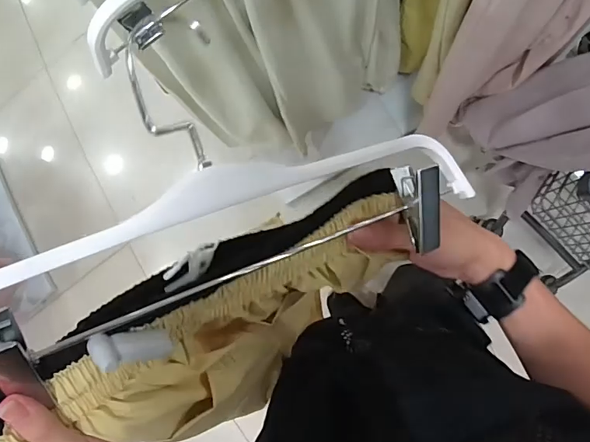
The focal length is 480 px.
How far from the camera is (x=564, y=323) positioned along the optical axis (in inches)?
13.15

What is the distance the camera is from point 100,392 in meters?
0.229

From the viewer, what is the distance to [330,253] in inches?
12.76

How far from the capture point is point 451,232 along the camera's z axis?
35.7 cm

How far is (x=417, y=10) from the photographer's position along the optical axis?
888mm

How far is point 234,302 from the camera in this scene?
0.286m

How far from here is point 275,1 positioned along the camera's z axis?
65.1cm

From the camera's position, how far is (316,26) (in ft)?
2.483
